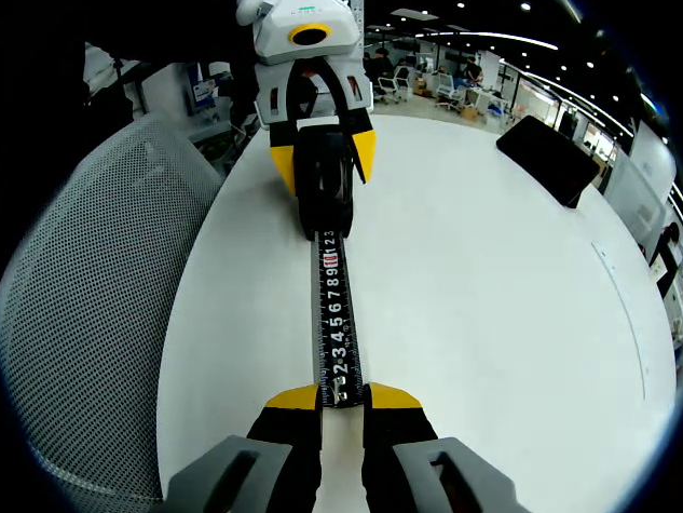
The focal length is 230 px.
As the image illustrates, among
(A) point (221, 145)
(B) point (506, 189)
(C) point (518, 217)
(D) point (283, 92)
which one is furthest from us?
(A) point (221, 145)

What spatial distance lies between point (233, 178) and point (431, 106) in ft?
13.59

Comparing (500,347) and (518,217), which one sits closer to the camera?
(500,347)

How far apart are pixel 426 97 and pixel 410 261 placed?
4.91 m

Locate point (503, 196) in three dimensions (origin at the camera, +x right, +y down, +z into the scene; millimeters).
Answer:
(203, -80, 230)

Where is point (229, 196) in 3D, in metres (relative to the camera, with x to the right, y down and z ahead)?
(-0.134, -0.074, 0.244)

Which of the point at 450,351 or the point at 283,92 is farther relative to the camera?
the point at 283,92

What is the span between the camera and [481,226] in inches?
7.69

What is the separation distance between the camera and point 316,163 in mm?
172

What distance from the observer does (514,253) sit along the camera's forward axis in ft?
0.57

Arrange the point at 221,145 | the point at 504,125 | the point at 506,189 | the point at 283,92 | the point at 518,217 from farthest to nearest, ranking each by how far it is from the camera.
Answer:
the point at 504,125 → the point at 221,145 → the point at 506,189 → the point at 518,217 → the point at 283,92

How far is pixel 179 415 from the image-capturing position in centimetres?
9.9

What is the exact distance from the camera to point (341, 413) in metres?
0.11

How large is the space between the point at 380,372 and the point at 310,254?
4.07 inches

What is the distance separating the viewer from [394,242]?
0.18 metres

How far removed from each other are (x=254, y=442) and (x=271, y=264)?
0.464 feet

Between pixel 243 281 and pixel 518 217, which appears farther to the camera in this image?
pixel 518 217

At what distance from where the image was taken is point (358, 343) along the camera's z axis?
0.442 feet

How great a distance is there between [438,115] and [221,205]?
3.68 meters

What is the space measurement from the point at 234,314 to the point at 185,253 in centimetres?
13.2

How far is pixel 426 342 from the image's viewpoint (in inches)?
5.19

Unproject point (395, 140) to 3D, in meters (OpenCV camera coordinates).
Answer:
(0.083, -0.182, 0.320)

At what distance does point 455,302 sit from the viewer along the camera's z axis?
0.485ft
